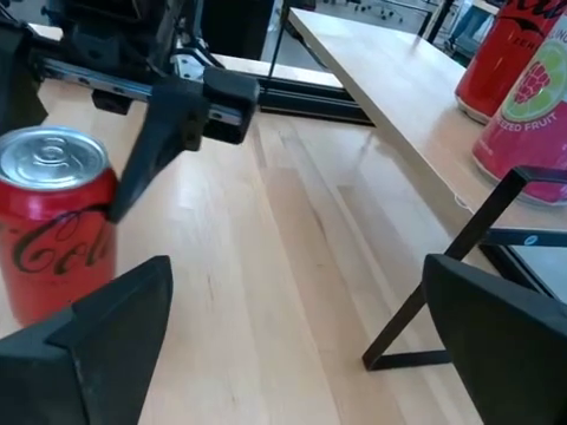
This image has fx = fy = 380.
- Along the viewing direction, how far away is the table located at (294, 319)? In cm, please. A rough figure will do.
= 30
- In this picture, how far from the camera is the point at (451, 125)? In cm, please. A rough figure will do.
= 30
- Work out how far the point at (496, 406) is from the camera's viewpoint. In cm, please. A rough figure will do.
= 8
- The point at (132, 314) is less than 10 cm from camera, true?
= Yes
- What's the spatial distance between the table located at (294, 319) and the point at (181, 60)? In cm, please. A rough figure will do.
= 41
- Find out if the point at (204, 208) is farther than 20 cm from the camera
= Yes
